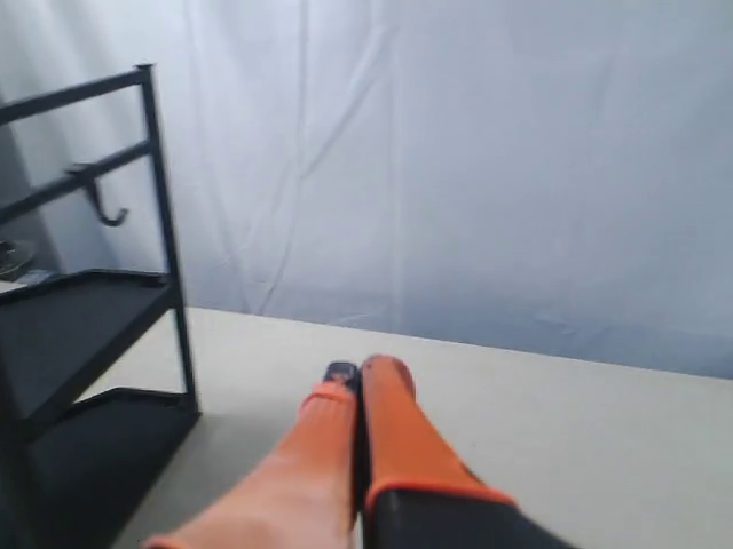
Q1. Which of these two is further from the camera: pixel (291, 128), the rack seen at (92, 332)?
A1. Pixel (291, 128).

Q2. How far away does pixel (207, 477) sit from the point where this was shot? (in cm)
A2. 56.9 centimeters.

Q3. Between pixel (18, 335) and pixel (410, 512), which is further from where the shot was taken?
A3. Pixel (18, 335).

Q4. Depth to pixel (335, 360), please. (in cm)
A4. 73.3 centimeters.

